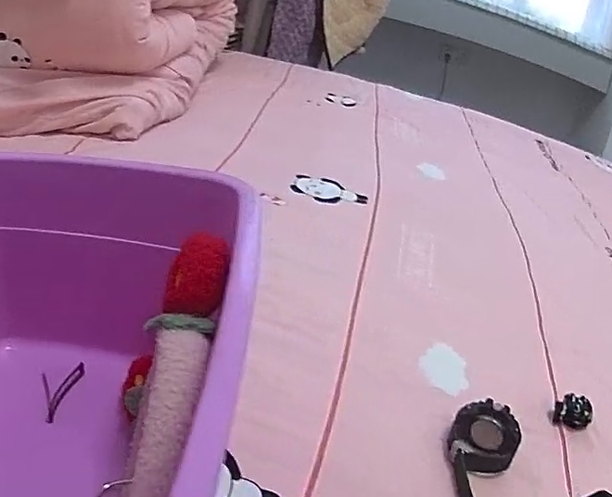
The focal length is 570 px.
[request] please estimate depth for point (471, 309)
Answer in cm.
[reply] Roughly 70.0 cm
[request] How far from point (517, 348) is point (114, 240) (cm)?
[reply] Roughly 47.7 cm
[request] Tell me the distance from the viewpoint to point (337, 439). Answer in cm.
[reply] Roughly 46.6 cm
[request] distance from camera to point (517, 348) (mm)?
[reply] Roughly 651 mm
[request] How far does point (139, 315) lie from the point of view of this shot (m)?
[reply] Roughly 0.475 m
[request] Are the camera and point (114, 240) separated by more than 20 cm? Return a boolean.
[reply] True
